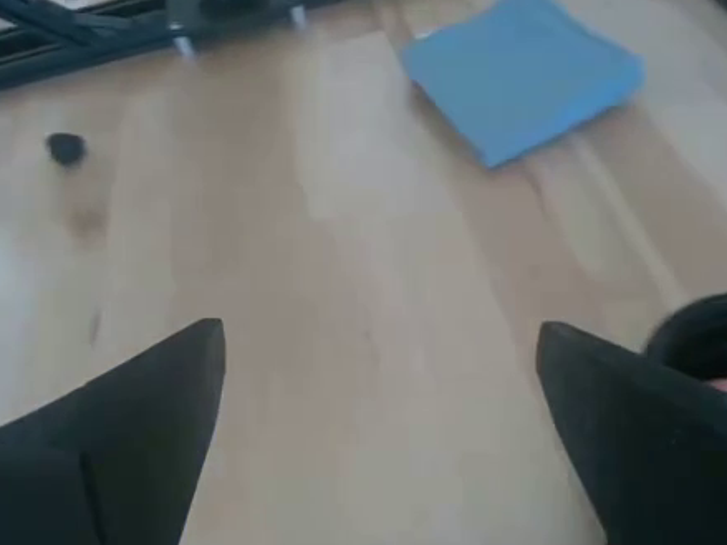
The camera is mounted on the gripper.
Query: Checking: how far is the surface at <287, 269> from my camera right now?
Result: Around 33 cm
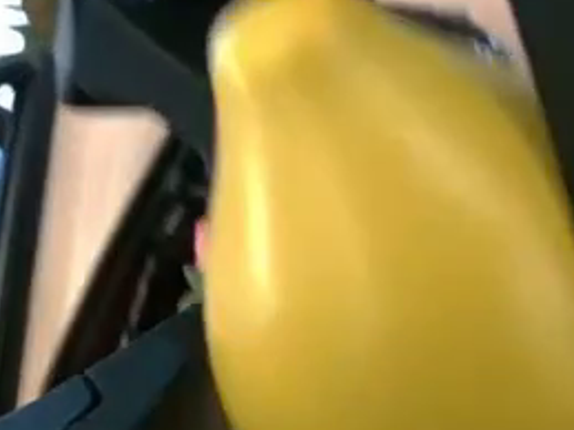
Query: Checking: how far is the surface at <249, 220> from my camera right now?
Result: Around 7 cm
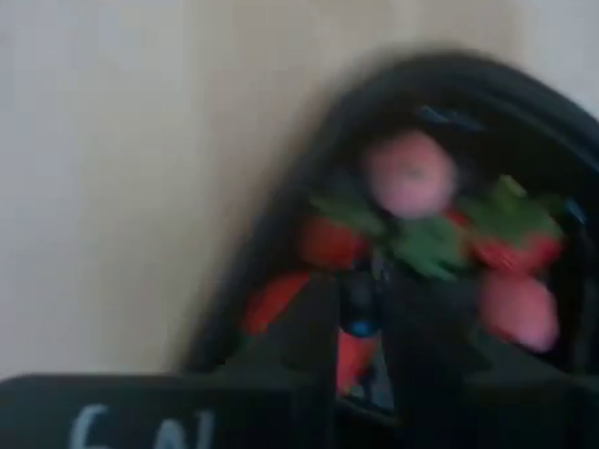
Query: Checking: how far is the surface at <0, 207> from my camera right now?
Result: Around 16 cm
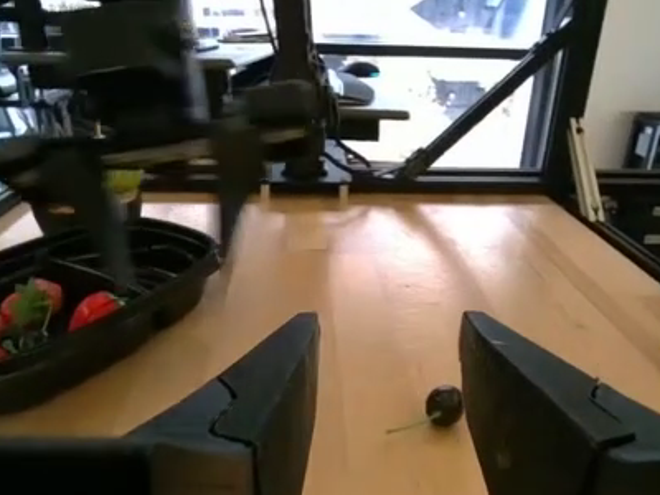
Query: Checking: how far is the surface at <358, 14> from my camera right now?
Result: Around 320 cm
